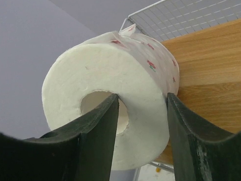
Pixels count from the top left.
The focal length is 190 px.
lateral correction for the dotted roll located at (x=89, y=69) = left
